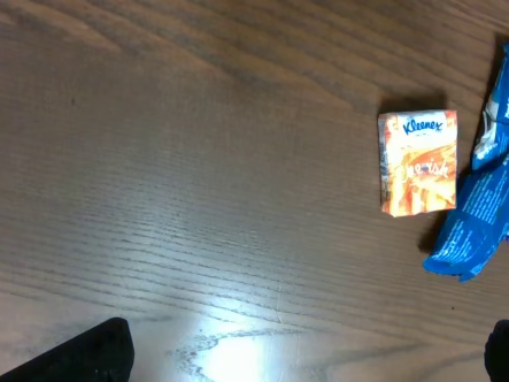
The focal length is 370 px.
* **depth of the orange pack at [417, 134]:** 10.2in
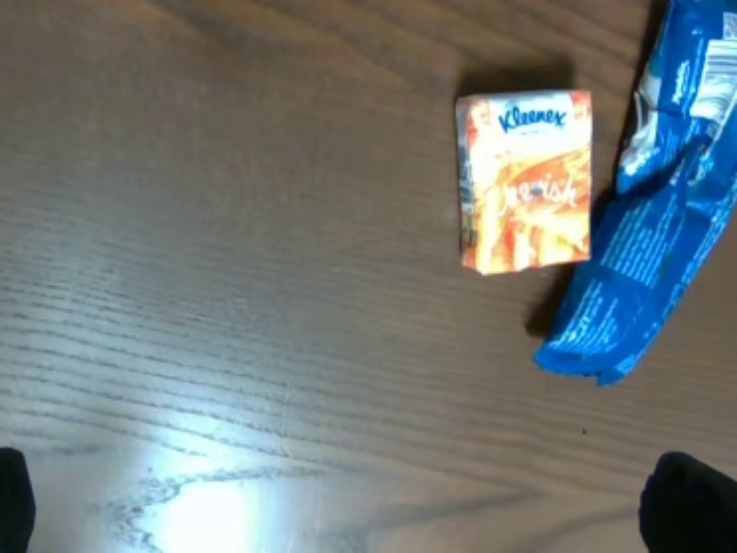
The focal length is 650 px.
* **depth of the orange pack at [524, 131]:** 10.2in
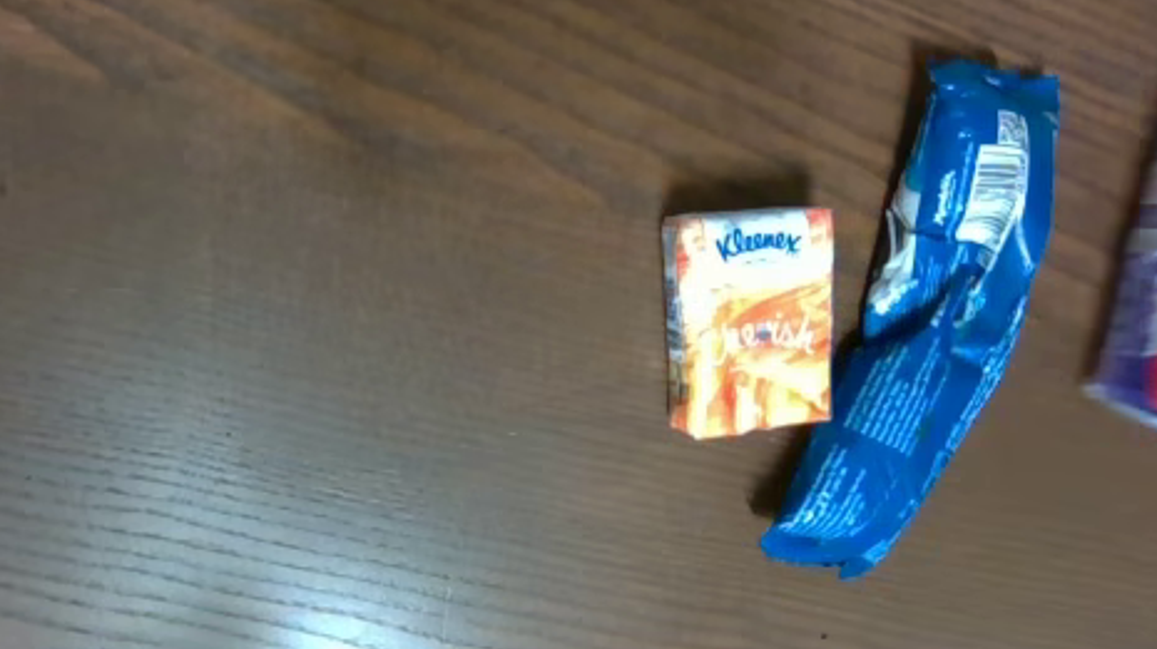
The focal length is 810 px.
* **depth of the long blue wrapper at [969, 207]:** 10.6in
